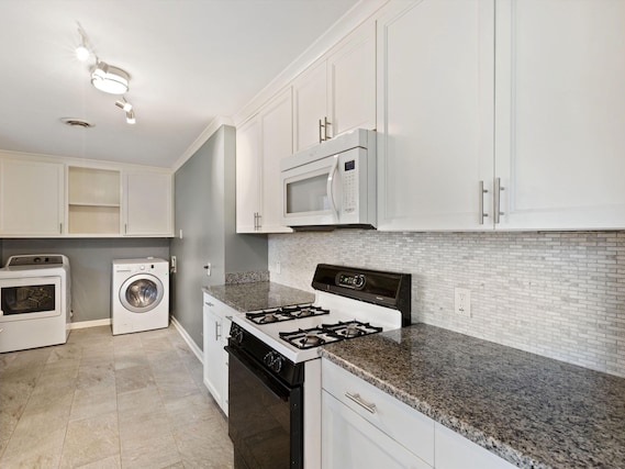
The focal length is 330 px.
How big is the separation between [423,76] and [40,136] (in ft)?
13.1

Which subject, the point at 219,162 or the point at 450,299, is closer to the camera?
the point at 450,299

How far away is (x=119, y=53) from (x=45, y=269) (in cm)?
330

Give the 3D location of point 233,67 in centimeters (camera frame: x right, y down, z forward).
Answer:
(-49, -105, 209)

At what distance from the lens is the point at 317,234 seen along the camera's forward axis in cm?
241

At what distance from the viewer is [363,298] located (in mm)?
1748

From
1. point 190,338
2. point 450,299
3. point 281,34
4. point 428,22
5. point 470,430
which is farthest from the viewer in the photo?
point 190,338

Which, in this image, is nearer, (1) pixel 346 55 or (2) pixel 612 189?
(2) pixel 612 189

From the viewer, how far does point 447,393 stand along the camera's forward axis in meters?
0.89

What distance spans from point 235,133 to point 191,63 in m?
0.95

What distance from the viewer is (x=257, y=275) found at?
9.96 feet

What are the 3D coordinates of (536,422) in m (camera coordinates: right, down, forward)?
(0.52, 0.44, 0.75)

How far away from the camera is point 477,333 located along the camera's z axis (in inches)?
52.8

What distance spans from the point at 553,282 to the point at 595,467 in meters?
0.65

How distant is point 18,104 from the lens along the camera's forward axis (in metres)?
2.68

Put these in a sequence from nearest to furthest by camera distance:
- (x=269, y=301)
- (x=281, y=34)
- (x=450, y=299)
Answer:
(x=450, y=299) → (x=281, y=34) → (x=269, y=301)

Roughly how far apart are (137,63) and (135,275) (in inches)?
130

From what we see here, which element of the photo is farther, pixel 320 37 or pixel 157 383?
pixel 157 383

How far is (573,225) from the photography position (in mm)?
824

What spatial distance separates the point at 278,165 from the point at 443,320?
4.62 feet

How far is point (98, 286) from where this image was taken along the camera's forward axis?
499 cm

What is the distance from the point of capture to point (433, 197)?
3.90 ft

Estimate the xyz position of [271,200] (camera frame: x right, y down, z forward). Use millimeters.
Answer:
(-285, -241, 2351)
